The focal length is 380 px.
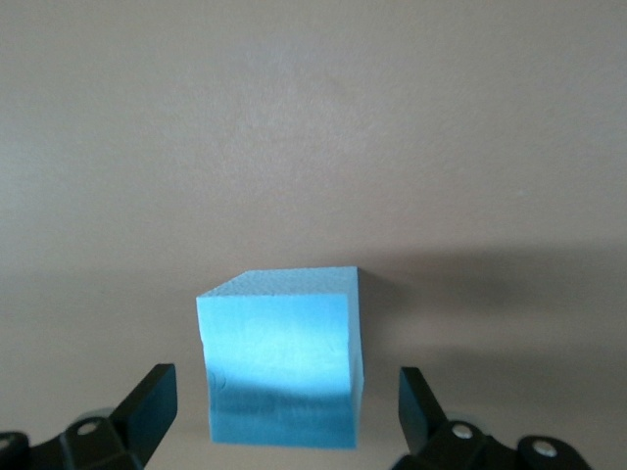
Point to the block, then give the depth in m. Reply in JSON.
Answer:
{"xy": [279, 352], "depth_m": 0.133}

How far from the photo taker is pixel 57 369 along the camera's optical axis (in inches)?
9.16

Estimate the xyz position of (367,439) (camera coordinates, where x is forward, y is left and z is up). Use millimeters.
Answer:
(204, -28, -110)

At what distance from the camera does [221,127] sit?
0.20m

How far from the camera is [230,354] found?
13.6 centimetres

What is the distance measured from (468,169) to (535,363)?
101mm

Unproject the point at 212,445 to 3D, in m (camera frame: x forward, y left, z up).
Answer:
(0.219, 0.060, -0.121)

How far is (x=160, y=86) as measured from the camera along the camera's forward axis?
0.668 feet

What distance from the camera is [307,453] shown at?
8.20 inches

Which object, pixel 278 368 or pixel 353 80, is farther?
pixel 353 80

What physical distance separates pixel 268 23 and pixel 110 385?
8.89 inches

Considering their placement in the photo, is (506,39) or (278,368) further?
(506,39)

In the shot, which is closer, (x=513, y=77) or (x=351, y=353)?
(x=351, y=353)

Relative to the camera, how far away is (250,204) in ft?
0.67

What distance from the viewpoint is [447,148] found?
18.3 cm

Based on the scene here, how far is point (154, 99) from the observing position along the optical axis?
20.5 centimetres

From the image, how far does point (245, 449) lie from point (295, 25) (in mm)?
231

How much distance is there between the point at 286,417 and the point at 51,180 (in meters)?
0.19
